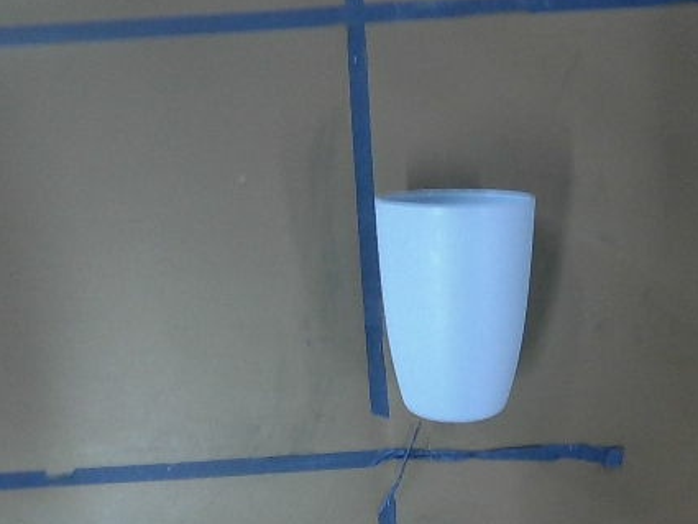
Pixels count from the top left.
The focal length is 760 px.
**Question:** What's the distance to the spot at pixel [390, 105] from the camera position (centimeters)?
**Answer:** 41 centimeters

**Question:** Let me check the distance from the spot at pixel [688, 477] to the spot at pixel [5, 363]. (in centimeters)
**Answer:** 39 centimeters

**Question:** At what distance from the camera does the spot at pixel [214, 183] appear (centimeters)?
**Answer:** 42 centimeters

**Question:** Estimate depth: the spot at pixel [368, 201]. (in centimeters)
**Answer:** 41 centimeters

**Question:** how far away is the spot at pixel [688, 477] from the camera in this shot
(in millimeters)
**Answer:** 414 millimeters

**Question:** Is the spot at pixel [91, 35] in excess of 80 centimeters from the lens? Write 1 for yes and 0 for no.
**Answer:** 0

